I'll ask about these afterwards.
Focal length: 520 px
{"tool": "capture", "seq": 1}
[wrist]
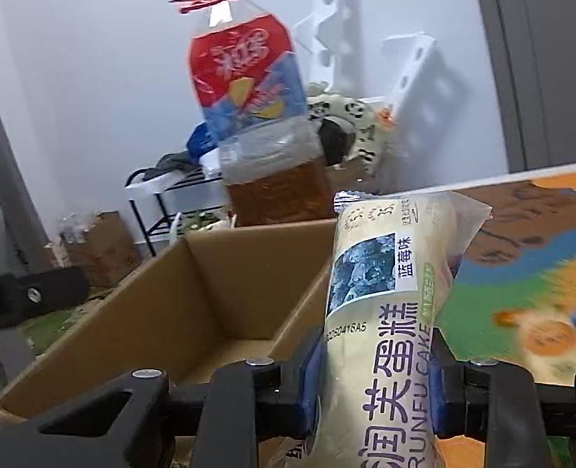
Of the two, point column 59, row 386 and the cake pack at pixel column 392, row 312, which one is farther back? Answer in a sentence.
Looking at point column 59, row 386 and the cake pack at pixel column 392, row 312, the one further back is point column 59, row 386.

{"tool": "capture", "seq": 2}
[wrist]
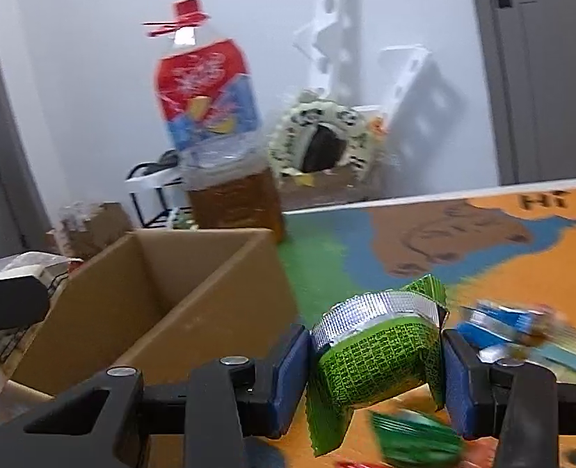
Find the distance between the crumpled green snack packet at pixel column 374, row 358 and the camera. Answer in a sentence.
The crumpled green snack packet at pixel column 374, row 358 sits 4.8 in from the camera.

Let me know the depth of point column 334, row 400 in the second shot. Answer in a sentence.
Point column 334, row 400 in the second shot sits 4.8 in from the camera.

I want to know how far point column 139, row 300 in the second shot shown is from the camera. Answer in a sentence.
The range from the camera to point column 139, row 300 in the second shot shown is 17.9 in.

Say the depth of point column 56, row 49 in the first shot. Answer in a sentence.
The image puts point column 56, row 49 in the first shot at a depth of 90.8 in.

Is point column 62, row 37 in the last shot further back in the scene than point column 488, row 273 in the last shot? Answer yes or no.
yes

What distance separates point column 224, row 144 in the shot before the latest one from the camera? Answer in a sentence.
Seen from the camera, point column 224, row 144 in the shot before the latest one lies at a depth of 19.8 in.

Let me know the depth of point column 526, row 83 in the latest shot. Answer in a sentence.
The camera sees point column 526, row 83 in the latest shot at a depth of 67.8 in.

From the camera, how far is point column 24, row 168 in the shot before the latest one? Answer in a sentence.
Looking through the camera, point column 24, row 168 in the shot before the latest one is about 101.3 in away.

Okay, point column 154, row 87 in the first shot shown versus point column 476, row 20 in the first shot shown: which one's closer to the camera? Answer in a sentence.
Of point column 154, row 87 in the first shot shown and point column 476, row 20 in the first shot shown, the one in front from the camera's view is point column 476, row 20 in the first shot shown.

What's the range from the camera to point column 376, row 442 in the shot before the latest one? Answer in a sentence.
Point column 376, row 442 in the shot before the latest one has a depth from the camera of 4.0 in.

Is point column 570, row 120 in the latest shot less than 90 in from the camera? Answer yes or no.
yes

